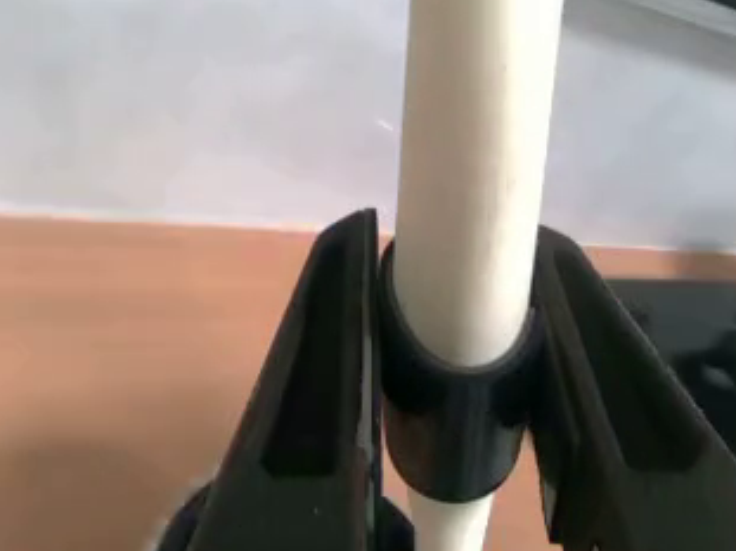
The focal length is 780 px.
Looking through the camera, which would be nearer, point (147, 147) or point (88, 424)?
point (88, 424)

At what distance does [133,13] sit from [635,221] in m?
0.586

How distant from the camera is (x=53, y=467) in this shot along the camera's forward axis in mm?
549

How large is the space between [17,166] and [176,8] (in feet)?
0.709

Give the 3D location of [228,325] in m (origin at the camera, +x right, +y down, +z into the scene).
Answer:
(-0.132, 0.047, 0.731)

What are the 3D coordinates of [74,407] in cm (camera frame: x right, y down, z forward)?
(-22.5, 10.2, 59.1)

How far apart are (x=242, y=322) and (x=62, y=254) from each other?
0.174 m

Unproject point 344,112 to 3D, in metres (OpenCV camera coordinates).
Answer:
(-0.026, -0.175, 0.825)

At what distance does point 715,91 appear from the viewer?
79.2 cm

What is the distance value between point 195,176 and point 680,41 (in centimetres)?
51.7

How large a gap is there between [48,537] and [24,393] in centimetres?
12.2

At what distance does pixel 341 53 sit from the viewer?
30.27 inches

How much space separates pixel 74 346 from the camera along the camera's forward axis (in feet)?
2.078

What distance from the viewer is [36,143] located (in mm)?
718

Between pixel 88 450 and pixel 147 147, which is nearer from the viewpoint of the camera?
pixel 88 450

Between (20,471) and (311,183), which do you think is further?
(311,183)

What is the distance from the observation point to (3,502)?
1.695 ft

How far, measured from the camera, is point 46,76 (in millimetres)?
673

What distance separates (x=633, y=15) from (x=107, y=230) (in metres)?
0.553

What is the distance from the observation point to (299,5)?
28.02 inches

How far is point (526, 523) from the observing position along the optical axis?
0.669 meters
